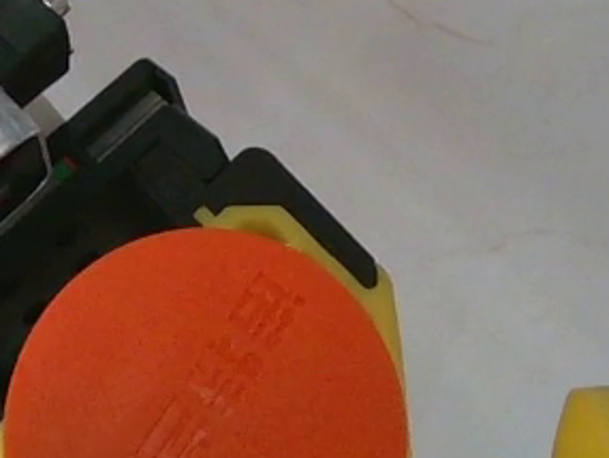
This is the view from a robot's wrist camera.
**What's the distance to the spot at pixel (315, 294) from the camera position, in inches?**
4.3 in

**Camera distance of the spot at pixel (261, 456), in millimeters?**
103 mm

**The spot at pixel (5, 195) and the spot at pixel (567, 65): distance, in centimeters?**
34.9 cm

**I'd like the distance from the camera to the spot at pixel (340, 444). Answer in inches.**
4.1 in

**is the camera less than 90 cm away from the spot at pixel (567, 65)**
Yes

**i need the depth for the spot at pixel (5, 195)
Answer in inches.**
5.4 in

